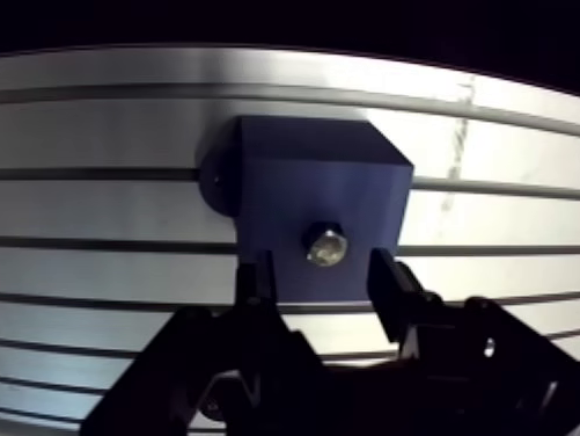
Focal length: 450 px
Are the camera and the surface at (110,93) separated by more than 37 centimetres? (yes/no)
no
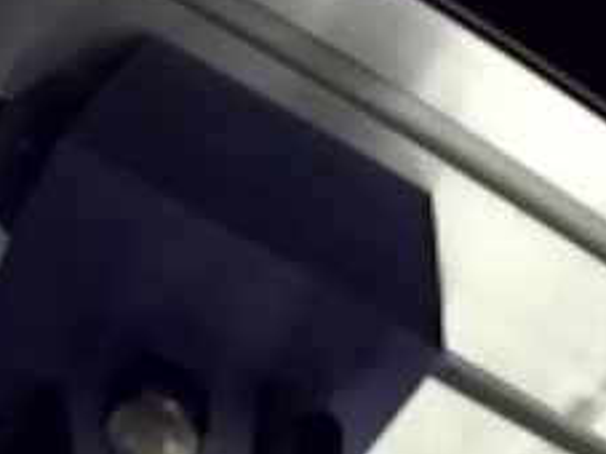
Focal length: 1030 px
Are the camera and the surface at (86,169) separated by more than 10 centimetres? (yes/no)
yes
